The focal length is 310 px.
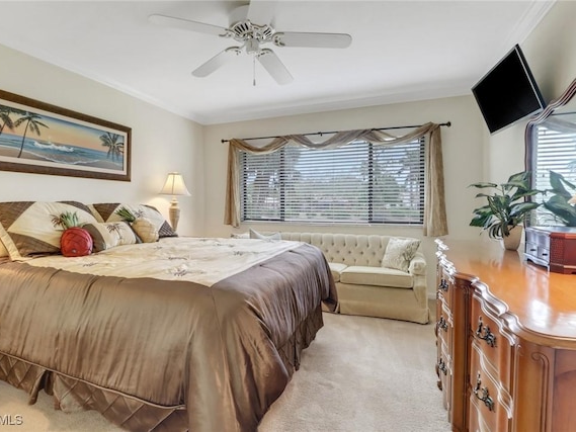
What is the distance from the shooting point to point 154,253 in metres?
2.31

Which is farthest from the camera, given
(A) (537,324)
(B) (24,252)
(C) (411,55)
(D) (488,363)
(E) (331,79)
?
(E) (331,79)

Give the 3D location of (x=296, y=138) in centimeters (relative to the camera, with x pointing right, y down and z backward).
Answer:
(11, -113, -443)

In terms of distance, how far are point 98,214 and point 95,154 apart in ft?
2.37

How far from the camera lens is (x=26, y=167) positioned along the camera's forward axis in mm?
2624

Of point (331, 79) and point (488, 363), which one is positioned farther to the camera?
point (331, 79)

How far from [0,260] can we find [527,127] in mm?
3771

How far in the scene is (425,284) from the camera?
3.31 m

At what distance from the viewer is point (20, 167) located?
258 centimetres

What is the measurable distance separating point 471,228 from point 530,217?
1814 millimetres

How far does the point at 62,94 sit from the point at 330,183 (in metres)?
3.28

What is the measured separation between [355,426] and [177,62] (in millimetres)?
3311

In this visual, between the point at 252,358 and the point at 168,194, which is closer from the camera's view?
the point at 252,358

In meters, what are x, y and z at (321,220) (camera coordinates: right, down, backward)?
(0.48, 0.06, -4.47)

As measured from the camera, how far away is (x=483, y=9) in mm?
2252

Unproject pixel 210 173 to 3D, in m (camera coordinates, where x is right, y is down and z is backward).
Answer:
(-1.30, -0.71, -5.05)

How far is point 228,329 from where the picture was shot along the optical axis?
1.30 m

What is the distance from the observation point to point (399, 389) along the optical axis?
6.67 feet

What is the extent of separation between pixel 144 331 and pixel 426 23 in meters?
2.84

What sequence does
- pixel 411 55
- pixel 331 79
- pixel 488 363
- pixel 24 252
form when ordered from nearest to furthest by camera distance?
1. pixel 488 363
2. pixel 24 252
3. pixel 411 55
4. pixel 331 79

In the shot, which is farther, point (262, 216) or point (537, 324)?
point (262, 216)

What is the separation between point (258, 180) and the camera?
15.8 ft

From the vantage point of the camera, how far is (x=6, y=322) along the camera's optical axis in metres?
1.69
